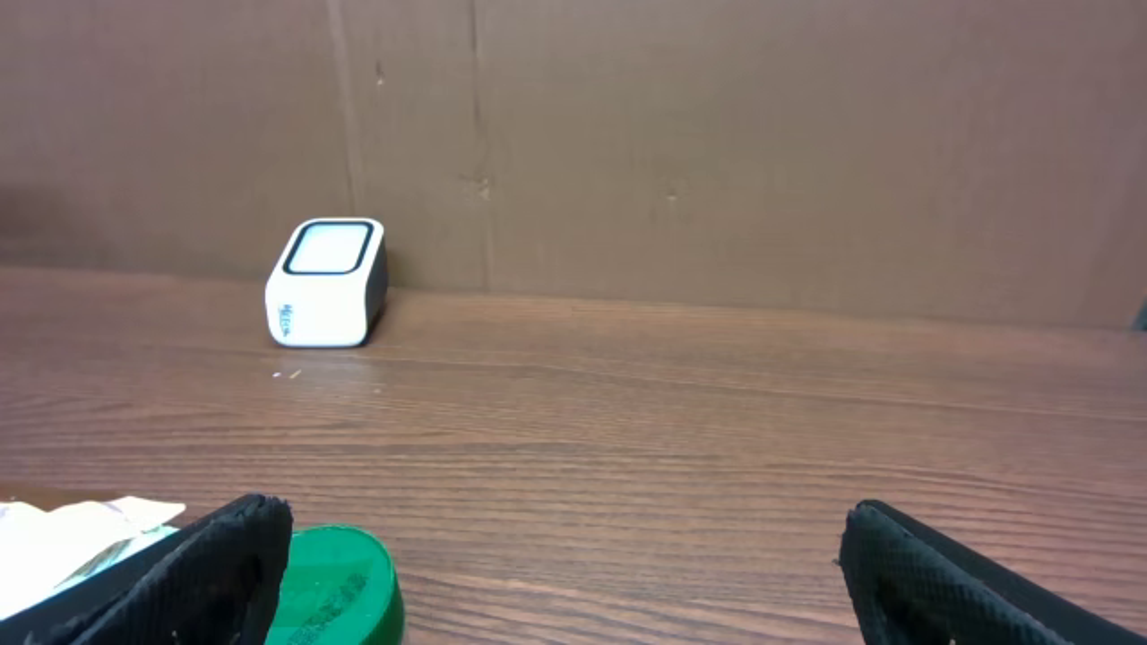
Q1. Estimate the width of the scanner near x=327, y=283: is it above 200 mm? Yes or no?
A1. no

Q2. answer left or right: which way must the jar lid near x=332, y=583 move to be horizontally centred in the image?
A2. right

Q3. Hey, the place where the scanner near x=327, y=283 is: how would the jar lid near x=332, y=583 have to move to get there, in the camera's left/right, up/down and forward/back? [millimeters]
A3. 130 mm to the left, 126 mm up, 309 mm forward

